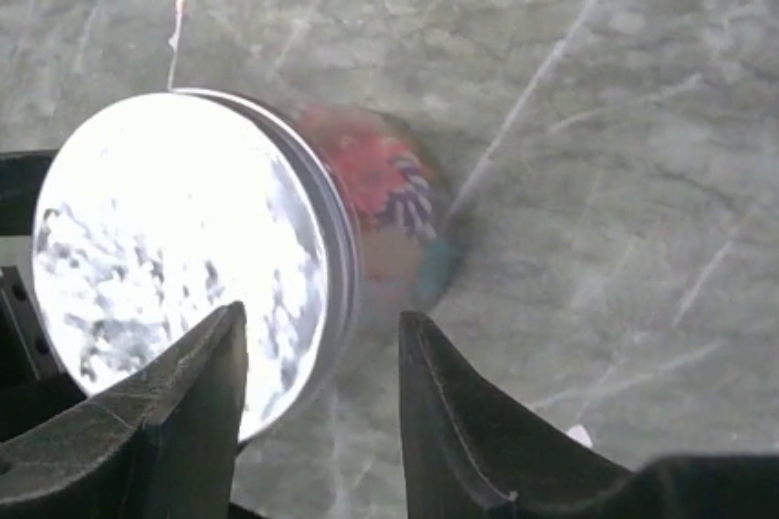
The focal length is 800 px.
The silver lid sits 2 inches from the gripper's fingertips.
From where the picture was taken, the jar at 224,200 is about 7 inches away.
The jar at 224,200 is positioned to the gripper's left.
